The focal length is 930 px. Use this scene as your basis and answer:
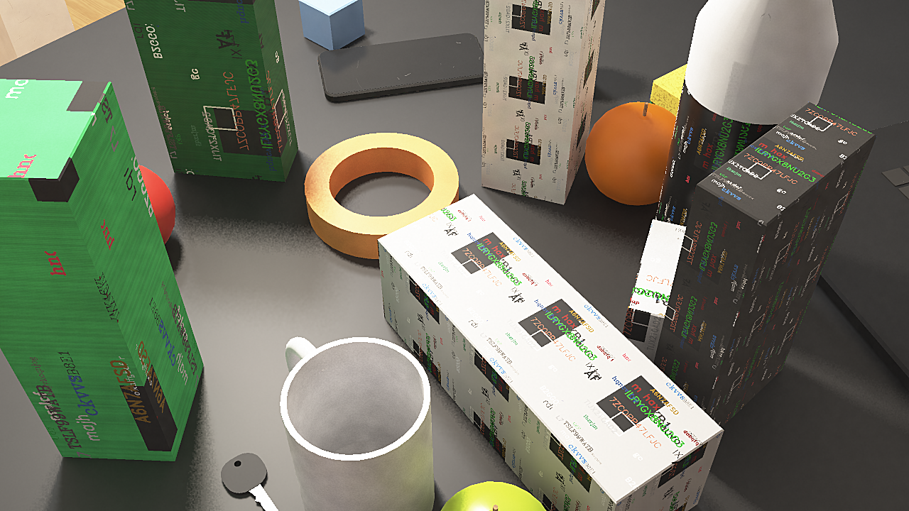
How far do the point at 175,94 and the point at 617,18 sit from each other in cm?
41.9

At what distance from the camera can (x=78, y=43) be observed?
838 mm

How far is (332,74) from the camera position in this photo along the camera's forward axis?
788mm

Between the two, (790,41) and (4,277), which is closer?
(4,277)

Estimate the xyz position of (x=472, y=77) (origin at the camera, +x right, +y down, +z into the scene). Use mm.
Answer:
(15, -151, 786)

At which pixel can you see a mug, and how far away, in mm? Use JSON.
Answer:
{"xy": [356, 419], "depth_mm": 522}

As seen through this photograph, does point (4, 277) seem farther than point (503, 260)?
No

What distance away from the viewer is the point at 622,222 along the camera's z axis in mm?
671

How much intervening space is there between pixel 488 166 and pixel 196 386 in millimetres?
261

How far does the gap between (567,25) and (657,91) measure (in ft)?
0.635

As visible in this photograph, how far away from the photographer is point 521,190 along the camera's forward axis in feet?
2.257

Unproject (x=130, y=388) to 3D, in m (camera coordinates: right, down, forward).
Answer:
(-0.169, 0.070, 0.484)

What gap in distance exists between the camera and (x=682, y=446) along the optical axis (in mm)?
453

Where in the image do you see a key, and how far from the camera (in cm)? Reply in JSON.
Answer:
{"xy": [247, 478], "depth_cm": 52.3}

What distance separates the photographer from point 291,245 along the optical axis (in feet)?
2.154

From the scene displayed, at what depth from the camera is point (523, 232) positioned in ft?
2.180

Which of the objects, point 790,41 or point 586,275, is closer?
point 790,41

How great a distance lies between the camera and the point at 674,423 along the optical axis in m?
0.463

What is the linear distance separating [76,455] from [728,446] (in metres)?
0.377
